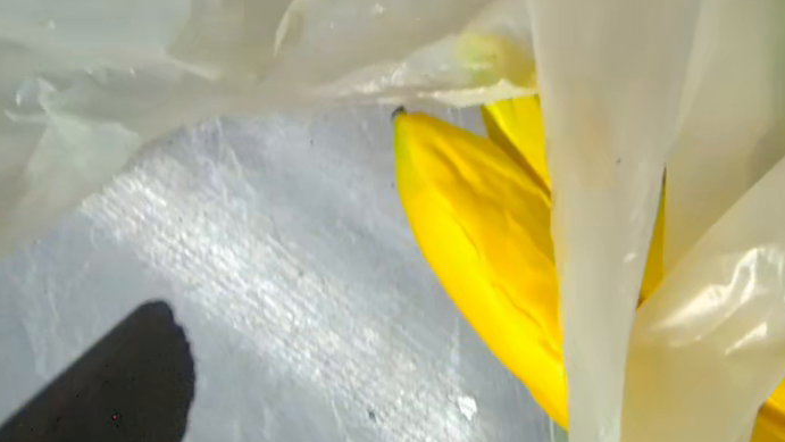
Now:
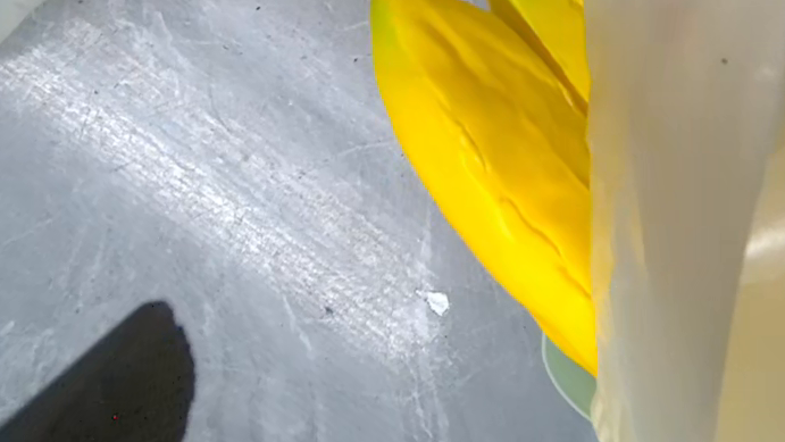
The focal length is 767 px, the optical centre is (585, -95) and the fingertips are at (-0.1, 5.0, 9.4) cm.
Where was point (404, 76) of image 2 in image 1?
[417, 188]
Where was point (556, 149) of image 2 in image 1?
[536, 242]
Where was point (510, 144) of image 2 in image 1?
[500, 240]
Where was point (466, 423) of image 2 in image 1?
out of view
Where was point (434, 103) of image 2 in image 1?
[440, 209]
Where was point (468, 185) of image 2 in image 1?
[469, 275]
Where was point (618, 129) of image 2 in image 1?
[573, 223]
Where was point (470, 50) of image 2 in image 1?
[468, 167]
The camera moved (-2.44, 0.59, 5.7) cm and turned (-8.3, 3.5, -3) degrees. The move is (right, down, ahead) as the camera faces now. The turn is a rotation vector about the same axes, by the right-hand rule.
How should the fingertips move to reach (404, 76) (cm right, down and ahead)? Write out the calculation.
In image 1: (417, 188)
Lens distortion: small
Without the rotation = (417, 188) rotated by (8.3, -3.5, 3) degrees = (364, 61)
Parallax in x = 364 − 404 = -40 px
Pixels from centre = 364 − 585 = -221 px
Depth = (focal length × move right − pixels from centre × move ahead) / parallax = (767 × (-2.44) − (-221) × 5.7) / (-40) = (-1871.48 − (-1259.7)) / (-40) = -611.78 / (-40) = 15.3 cm
Right of the camera ≈ -3.6 cm
Down from the camera ≈ 3.2 cm
From the fingertips = (right, down, depth) − fingertips = (-3.6, 3.2, 15.3) − (-0.1, 5.0, 9.4) = (-3.5, -1.8, 5.9) cm
Between the fingers? no
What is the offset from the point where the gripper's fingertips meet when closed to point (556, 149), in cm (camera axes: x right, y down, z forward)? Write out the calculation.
In image 1: (536, 242)
Lens distortion: small
Without the rotation = (536, 242) rotated by (8.3, -3.5, 3) degrees = (478, 114)
Parallax in x = 478 − 556 = -78 px
Pixels from centre = 478 − 585 = -107 px
Depth = (focal length × move right − pixels from centre × move ahead) / parallax = (767 × (-2.44) − (-107) × 5.7) / (-78) = (-1871.48 − (-609.9)) / (-78) = -1261.58 / (-78) = 16.2 cm
Right of the camera ≈ -0.6 cm
Down from the camera ≈ 4.8 cm
From the fingertips = (right, down, depth) − fingertips = (-0.6, 4.8, 16.2) − (-0.1, 5.0, 9.4) = (-0.5, -0.2, 6.8) cm
Between the fingers? no
